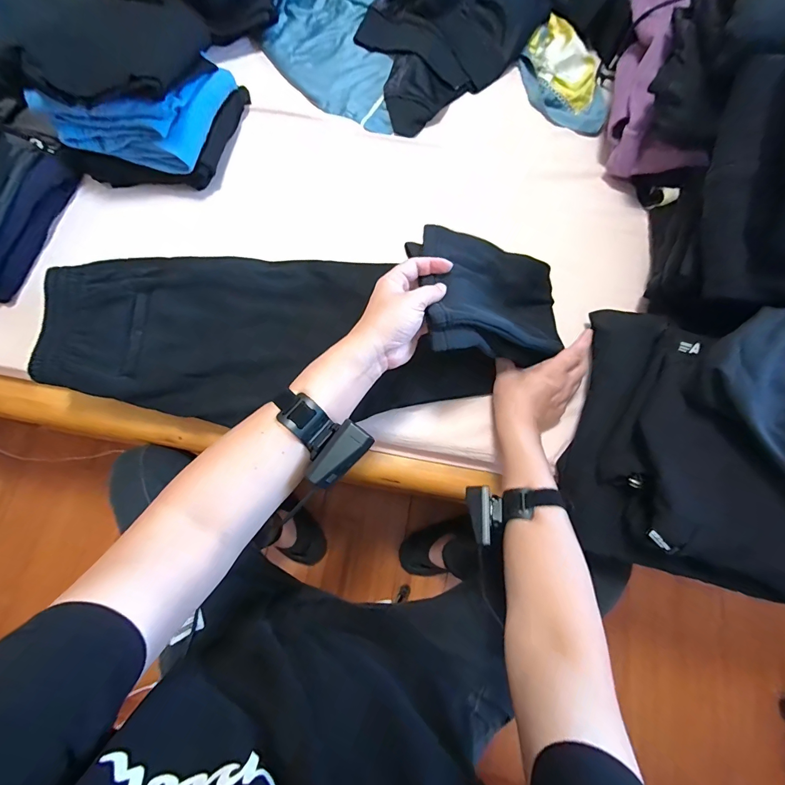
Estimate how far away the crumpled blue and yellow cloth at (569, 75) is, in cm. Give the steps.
Endpoints: (527, 41), (606, 120)
Physical span ≈ 21.6 cm
Apparent span = √((606 - 527)² + (120 - 41)²) = 112 px
Focal length ≈ 360 px
Distance = focal length × physical span / apparent span = 360 × 21.6 / 112 = 69.4 cm
